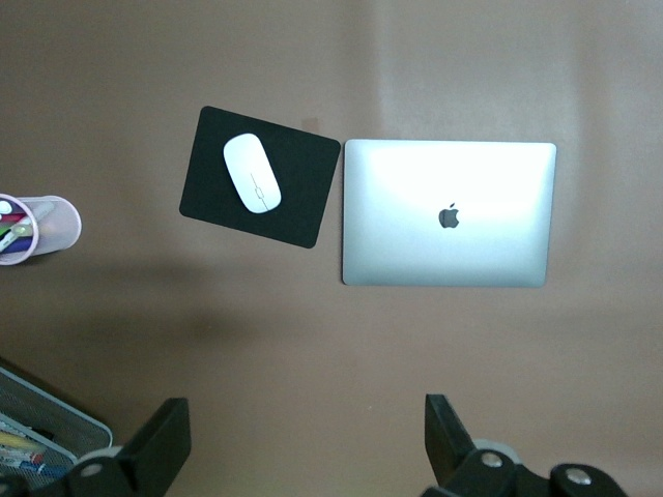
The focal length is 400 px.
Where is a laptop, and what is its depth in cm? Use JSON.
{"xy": [440, 212], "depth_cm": 58.3}
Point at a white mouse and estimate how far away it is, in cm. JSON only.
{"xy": [247, 163], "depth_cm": 56.4}
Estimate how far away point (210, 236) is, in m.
0.599
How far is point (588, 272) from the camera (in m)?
0.600
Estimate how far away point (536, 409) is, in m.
0.632
